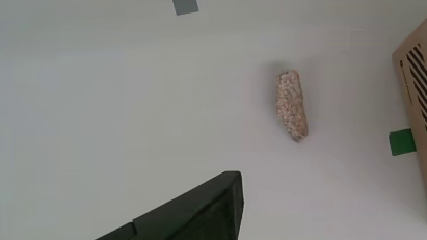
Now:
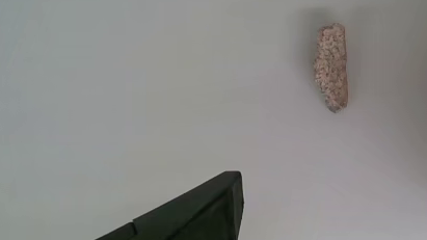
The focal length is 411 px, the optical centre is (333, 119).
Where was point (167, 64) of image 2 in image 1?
[155, 116]
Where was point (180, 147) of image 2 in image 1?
[170, 184]
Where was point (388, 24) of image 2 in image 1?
[334, 67]
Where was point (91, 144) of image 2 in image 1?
[94, 189]
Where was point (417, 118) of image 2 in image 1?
[367, 141]
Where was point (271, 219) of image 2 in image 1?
[253, 239]
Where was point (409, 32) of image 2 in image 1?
[352, 72]
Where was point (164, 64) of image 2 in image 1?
[153, 117]
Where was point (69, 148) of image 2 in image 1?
[74, 194]
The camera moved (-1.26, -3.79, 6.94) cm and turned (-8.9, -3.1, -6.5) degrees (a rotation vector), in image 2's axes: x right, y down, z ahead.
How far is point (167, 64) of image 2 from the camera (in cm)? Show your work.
Match in image 1: (155, 116)
Lens distortion: small
With the camera's turn undone = (155, 116) rotated by (8.9, 3.1, 6.5) degrees = (183, 34)
Shift in y = 34 - 64 = -30 px
Pixels from centre = 34 - 119 = -85 px
Depth = (focal length * move down - pixels from centre * move ahead) / shift = (411 * (-3.79) - (-85) * 6.94) / (-30) = (-1557.69 - (-589.9)) / (-30) = -967.79 / (-30) = 32.3 cm
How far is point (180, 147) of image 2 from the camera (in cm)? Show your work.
Match in image 1: (170, 184)
Lens distortion: small
With the camera's turn undone = (170, 184) rotated by (8.9, 3.1, 6.5) degrees = (194, 102)
Shift in y = 102 - 147 = -45 px
Pixels from centre = 102 - 119 = -17 px
Depth = (focal length * move down - pixels from centre * move ahead) / shift = (411 * (-3.79) - (-17) * 6.94) / (-45) = (-1557.69 - (-117.98)) / (-45) = -1439.71 / (-45) = 32.0 cm
